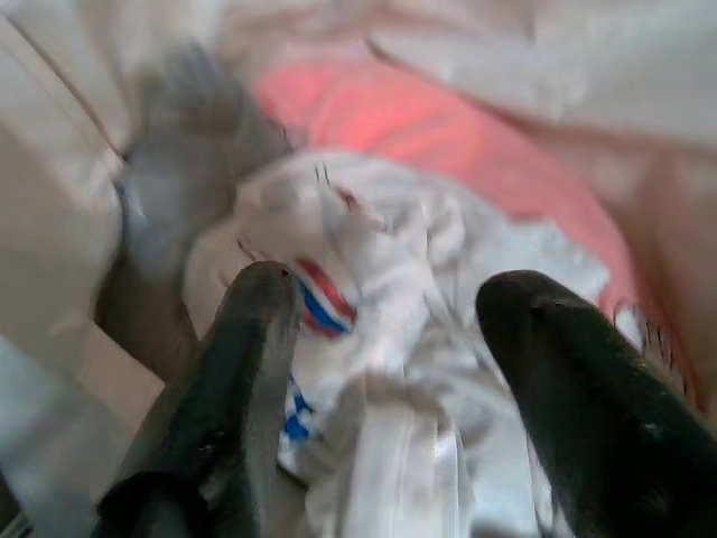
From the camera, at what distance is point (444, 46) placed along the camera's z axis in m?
0.248

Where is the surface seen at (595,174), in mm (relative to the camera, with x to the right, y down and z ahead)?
(143, -54, 270)

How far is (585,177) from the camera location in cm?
27.4

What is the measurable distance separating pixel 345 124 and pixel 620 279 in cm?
18.8

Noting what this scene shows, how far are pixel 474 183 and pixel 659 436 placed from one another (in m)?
0.229

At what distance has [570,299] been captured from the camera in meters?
0.081

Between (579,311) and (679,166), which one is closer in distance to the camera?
(579,311)

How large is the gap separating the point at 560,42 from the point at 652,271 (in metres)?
0.149

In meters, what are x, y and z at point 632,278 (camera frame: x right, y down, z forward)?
(0.167, 0.008, 0.273)

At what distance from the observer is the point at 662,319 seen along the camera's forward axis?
10.55 inches

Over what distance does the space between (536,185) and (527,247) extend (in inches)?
1.68

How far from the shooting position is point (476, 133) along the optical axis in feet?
0.917

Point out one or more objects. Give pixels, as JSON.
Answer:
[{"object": "white garment", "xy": [370, 258]}]

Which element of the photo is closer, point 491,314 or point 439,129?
point 491,314

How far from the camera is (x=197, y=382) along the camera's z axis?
6.2cm

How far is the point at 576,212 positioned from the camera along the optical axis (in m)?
0.274

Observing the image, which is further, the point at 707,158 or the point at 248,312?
the point at 707,158

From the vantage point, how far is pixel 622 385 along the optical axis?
2.43 inches
